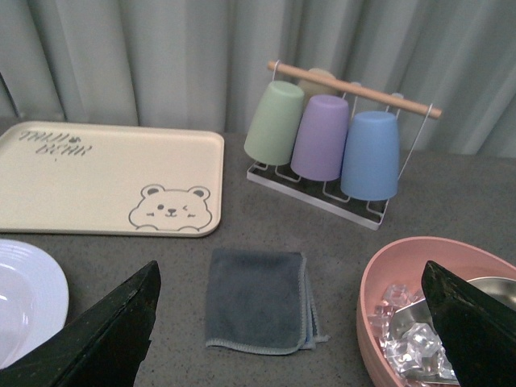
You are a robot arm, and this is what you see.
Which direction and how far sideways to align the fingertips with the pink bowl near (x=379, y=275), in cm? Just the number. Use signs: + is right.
12

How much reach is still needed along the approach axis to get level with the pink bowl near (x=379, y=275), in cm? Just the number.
18

